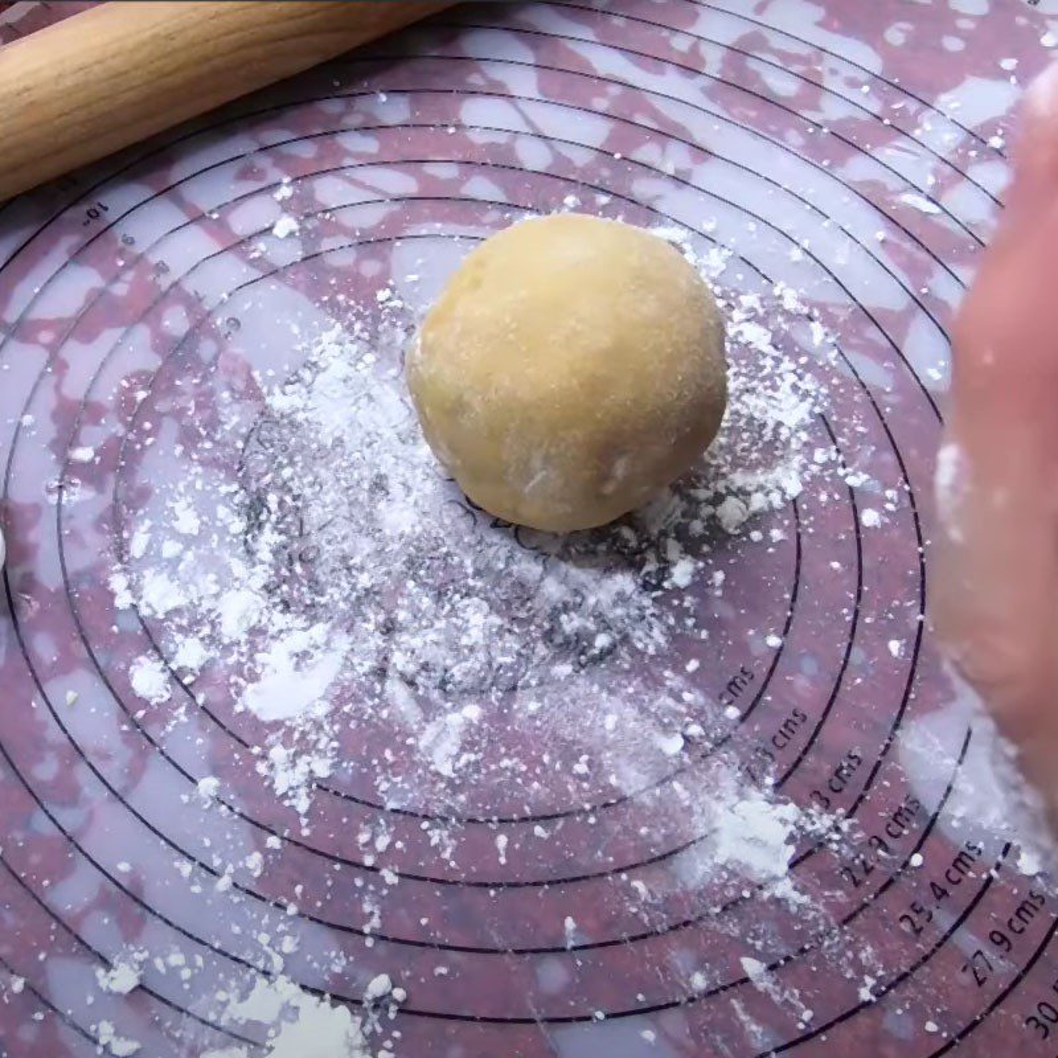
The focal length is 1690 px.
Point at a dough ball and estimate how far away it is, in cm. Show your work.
Position in the image: (569, 370)
Edge pixels: (452, 474), (688, 265)
Size in pixels = √((688 − 452)² + (474 − 265)²) = 315 px
Actual size ≈ 6.7 cm
Depth = focal length × actual size ÷ size in pixels = 1690 × 6.7 ÷ 315 = 35.9 cm
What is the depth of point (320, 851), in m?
0.368
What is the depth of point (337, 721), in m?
0.380
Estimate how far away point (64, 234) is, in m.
0.442
